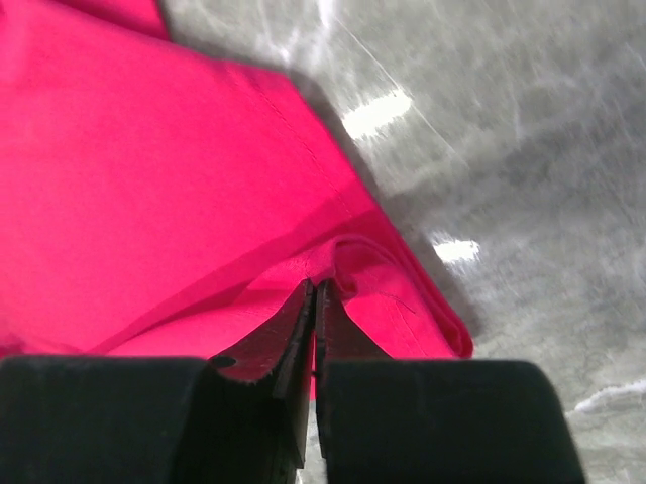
Q: depth from camera for the pink cloth at <151, 171>
Answer in millimetres. A rough figure will do. Number only.
A: 209
Q: Measure how far the point at <306, 155> and the pink cloth at <151, 171> are from each other. Answer in millimetres. A rough figure will do. Number only.
A: 95
Q: 700 millimetres: is the point at <8, 188> farther than that from the camera? Answer yes or no.
A: no
Q: Which object lies further away from the lens, the point at <604, 228> or the point at <442, 351>?
A: point at <442, 351>
Q: distance the point at <442, 351> and the point at <306, 223>
Answer in millimetres. A rough figure will do. Number only.
A: 83
Q: Please report the distance between the lens and the point at <306, 155>. Answer in millimetres. A rough figure will do. Number only.
A: 167
